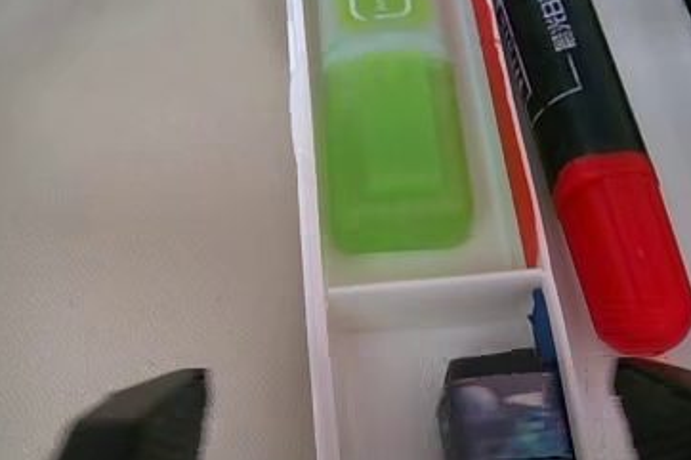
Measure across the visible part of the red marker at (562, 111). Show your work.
True span ~ 1.7 cm
Endpoints: (529, 123), (623, 90)
Span in pixels = sqrt((623 - 529)**2 + (123 - 90)**2) = 100 px
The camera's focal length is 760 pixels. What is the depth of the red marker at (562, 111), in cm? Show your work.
Distance = focal length * true span / span in pixels = 760 * 1.7 / 100 = 12.9 cm
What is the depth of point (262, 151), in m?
0.147
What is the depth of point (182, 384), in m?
0.099
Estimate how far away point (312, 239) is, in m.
0.136
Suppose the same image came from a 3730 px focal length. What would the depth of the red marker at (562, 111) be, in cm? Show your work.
Distance = focal length * true span / span in pixels = 3730 * 1.7 / 100 = 63.4 cm
